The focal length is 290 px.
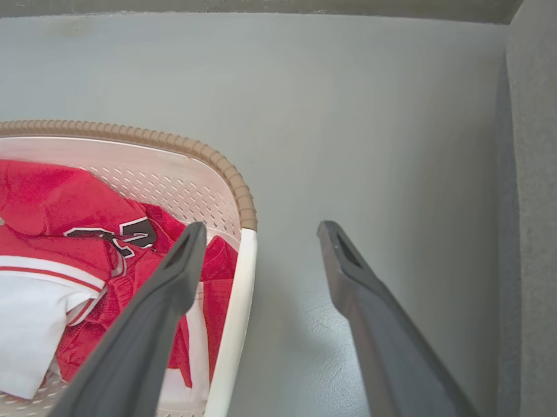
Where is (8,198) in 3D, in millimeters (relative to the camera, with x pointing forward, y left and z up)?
(221, 236, 8)

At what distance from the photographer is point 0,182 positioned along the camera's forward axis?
215 millimetres

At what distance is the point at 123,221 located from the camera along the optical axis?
250 millimetres

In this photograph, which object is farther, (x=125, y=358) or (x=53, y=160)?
(x=53, y=160)

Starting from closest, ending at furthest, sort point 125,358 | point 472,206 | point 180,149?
point 125,358 → point 180,149 → point 472,206

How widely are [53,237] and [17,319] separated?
71 mm

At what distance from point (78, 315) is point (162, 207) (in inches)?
4.75

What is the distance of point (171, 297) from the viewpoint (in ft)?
0.252

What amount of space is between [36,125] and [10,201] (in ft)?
0.254

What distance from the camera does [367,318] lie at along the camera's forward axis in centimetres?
7.1

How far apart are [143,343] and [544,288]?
22.2 cm

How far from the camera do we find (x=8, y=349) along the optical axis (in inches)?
8.02

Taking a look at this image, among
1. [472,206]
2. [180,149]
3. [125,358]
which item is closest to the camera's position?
[125,358]

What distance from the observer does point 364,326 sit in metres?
0.071

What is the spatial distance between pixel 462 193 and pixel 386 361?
0.884 feet

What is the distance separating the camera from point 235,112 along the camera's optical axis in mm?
335

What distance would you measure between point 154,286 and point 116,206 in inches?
8.13

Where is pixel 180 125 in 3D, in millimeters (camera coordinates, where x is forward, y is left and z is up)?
(334, 118, 101)

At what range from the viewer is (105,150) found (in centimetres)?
21.5

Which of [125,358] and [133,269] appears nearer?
[125,358]

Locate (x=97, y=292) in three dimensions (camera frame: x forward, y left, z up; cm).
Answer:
(22.6, 15.4, -7.2)

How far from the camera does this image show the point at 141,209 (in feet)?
0.878
